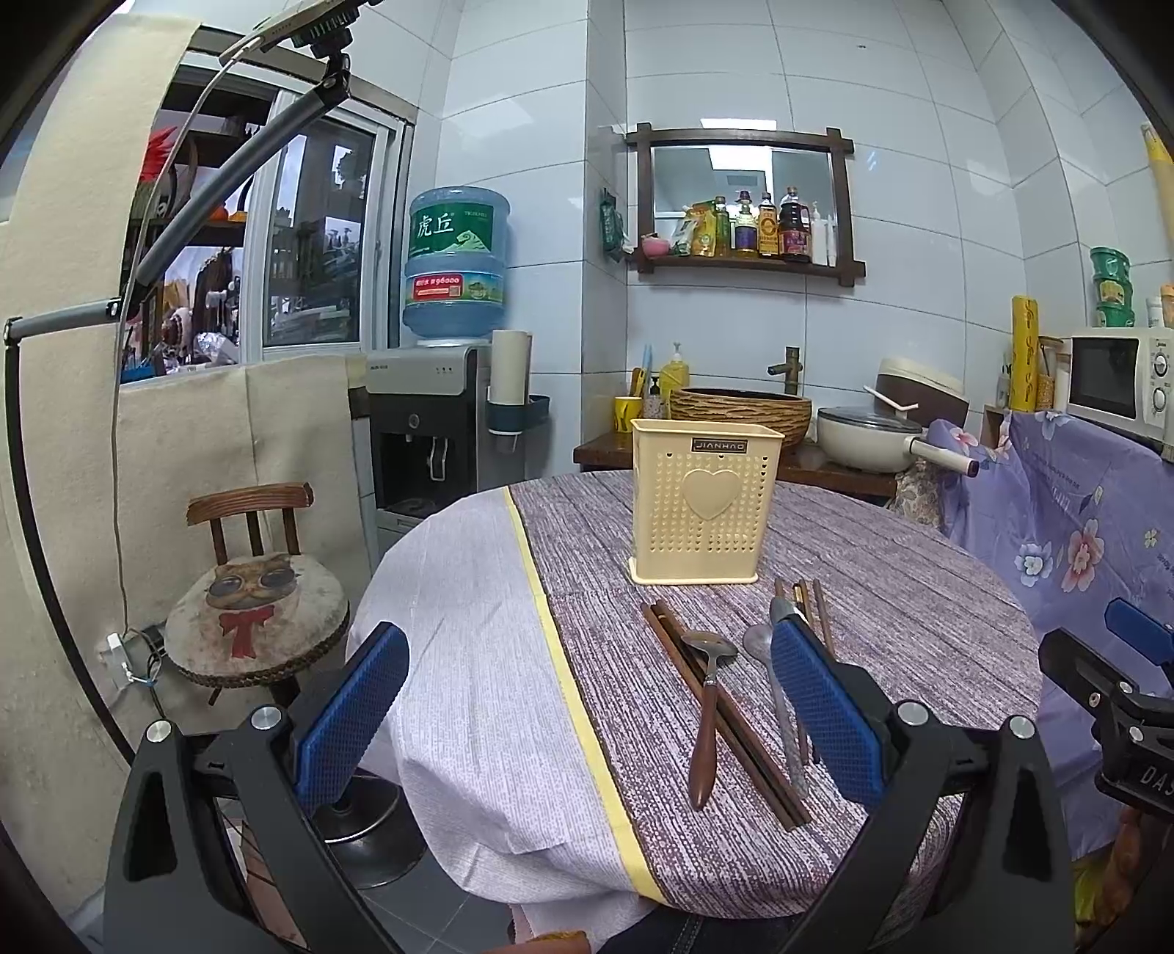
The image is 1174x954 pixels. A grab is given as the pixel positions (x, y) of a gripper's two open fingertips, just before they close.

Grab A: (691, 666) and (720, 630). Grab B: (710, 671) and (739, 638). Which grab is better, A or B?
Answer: A

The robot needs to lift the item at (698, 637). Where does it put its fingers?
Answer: [[691, 664], [722, 633]]

